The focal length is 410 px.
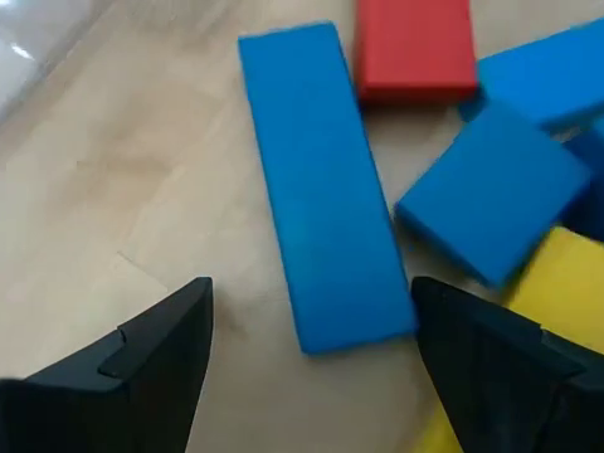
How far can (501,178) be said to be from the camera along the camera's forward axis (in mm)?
101

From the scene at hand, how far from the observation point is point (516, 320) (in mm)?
82

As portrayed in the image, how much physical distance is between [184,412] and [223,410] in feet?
0.077

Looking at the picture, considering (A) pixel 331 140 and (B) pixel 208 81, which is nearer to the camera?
(A) pixel 331 140

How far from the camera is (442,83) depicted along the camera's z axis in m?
0.110

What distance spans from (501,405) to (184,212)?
9.1 centimetres

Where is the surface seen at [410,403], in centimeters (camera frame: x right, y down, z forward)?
(2.8, 4.6, 10.8)

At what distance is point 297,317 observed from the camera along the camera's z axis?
0.098 meters

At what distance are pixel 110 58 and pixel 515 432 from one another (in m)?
0.148

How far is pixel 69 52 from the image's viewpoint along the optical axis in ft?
0.430

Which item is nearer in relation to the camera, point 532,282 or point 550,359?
point 550,359

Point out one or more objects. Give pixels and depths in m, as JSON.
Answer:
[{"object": "long blue bar", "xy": [325, 253], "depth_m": 0.100}, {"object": "red block", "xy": [413, 49], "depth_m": 0.112}]

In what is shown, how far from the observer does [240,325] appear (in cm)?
11.1

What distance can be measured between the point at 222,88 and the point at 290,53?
2.7 cm

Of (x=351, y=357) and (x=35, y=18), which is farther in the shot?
(x=35, y=18)

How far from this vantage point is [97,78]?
12.9cm

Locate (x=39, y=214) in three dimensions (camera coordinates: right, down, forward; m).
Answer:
(-0.079, -0.004, 0.117)

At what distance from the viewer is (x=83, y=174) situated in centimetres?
12.0
